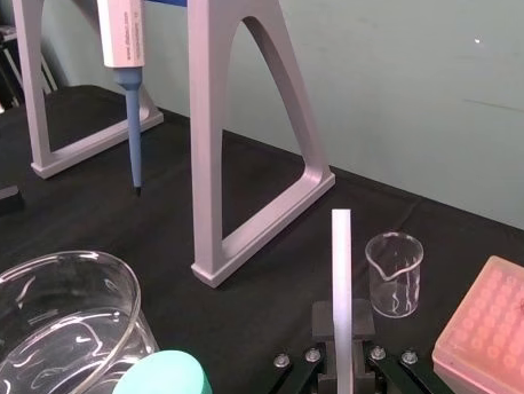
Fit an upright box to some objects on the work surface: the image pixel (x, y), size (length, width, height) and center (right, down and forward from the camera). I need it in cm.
1. small glass beaker: [394, 258]; [3.9, 3.8, 5.0]; [9.4, 5.7, 32.1] cm

